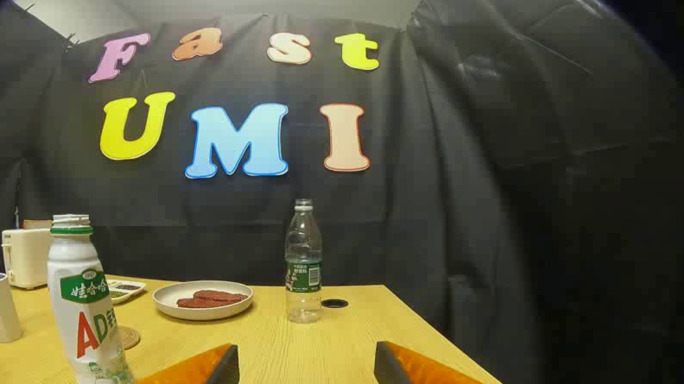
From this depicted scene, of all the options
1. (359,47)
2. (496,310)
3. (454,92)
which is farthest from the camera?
(359,47)

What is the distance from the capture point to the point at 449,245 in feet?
2.82

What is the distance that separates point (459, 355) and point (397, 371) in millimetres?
245

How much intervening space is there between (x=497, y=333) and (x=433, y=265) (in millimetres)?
328

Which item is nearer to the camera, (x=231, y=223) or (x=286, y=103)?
(x=231, y=223)

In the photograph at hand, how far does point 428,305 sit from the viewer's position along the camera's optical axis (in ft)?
2.66

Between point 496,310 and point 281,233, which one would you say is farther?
point 281,233

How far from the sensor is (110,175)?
766 mm

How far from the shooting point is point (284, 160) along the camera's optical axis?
919 mm

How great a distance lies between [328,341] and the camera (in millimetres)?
330

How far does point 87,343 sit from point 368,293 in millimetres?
572

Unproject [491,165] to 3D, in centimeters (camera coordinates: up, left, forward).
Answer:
(11.1, -45.8, 78.2)

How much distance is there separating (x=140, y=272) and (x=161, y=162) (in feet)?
1.43

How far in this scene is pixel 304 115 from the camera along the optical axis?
97.0 centimetres

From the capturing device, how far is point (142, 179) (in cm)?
79.5

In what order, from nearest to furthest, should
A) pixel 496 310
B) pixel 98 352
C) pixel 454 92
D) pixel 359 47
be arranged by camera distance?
pixel 98 352 → pixel 496 310 → pixel 454 92 → pixel 359 47

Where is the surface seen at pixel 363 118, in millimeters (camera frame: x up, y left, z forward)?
(313, -82, 1016)

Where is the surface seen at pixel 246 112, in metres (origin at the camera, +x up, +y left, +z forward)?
(0.332, 0.322, 0.926)

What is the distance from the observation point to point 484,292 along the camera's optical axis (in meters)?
0.71

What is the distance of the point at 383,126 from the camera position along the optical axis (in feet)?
3.26

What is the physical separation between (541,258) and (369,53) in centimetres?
108.9

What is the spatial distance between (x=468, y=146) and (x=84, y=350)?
102.7 cm

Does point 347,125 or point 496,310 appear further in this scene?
point 347,125
